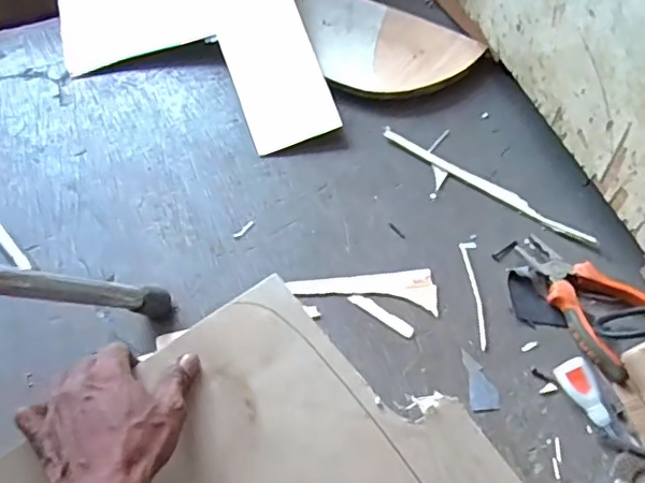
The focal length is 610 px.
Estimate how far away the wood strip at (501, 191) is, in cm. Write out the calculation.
Edges: (384, 131), (596, 245)
Physical size: about 27.1 cm
Size in the image = sqrt((596 - 384)^2 + (245 - 131)^2) = 241 px
Depth = focal length * physical size / size in the image = 610 * 27.1 / 241 = 68.6 cm
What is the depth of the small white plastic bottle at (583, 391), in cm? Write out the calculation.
Edges: (570, 358), (613, 436)
Physical size: about 8.1 cm
Size in the image = sqrt((613 - 570)^2 + (436 - 358)^2) = 89 px
Depth = focal length * physical size / size in the image = 610 * 8.1 / 89 = 55.5 cm
